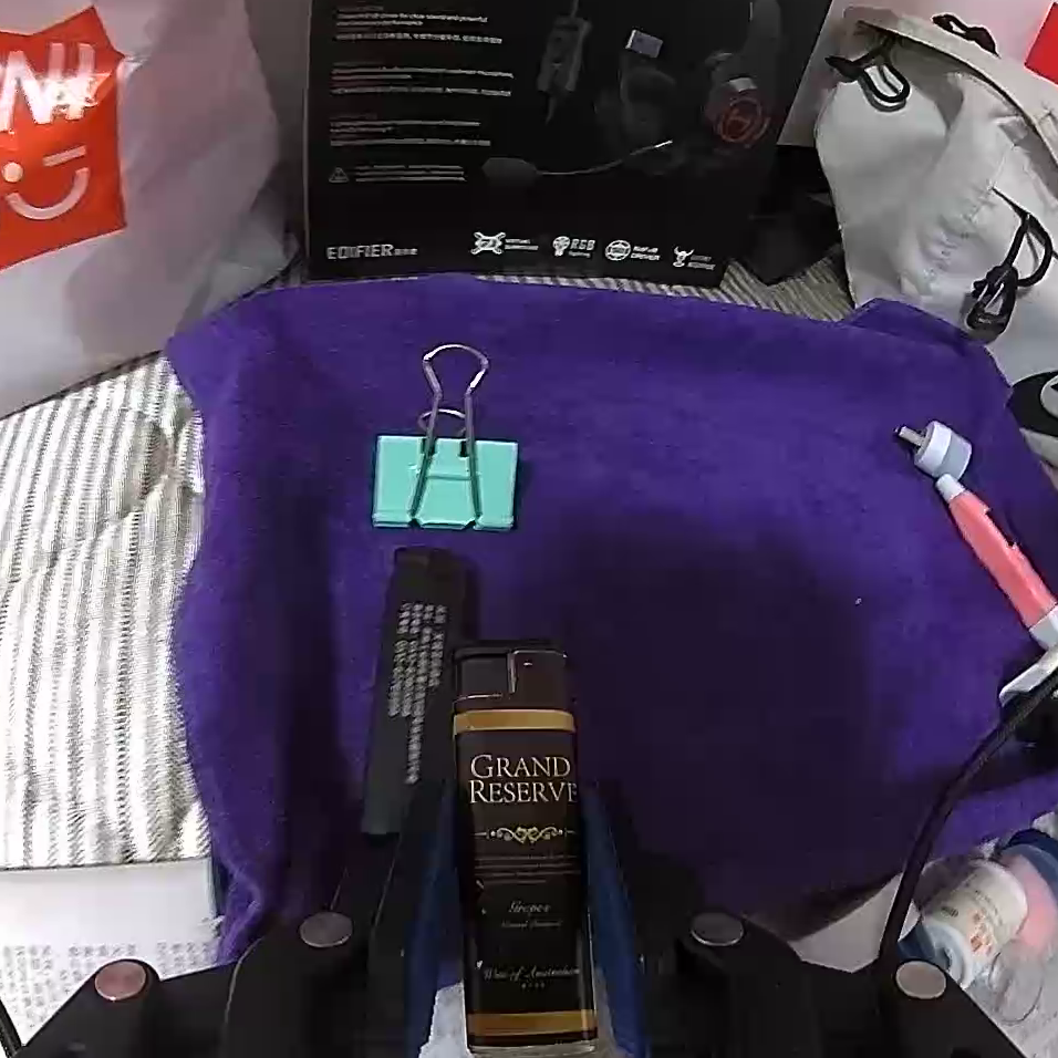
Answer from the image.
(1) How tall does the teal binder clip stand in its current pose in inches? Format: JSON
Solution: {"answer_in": 1.0}
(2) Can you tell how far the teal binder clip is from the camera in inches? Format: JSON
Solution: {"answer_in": 7.7}
